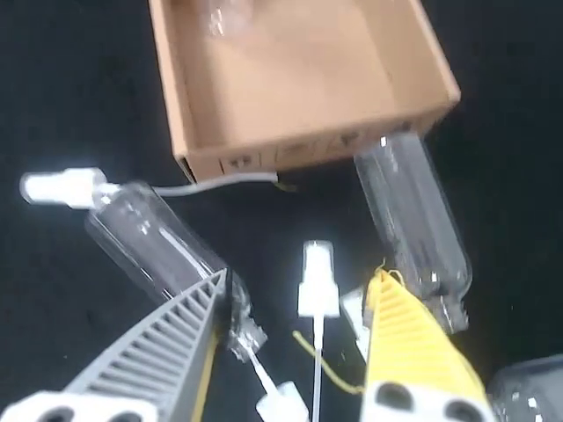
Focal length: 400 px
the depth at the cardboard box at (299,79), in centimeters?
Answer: approx. 28.0 centimeters
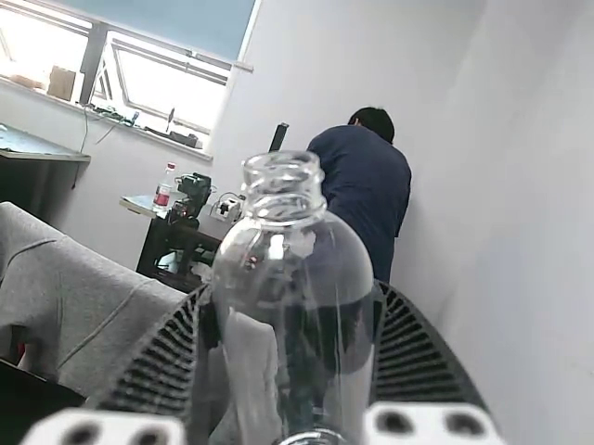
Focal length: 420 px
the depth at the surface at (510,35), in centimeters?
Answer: approx. 227.8 centimeters
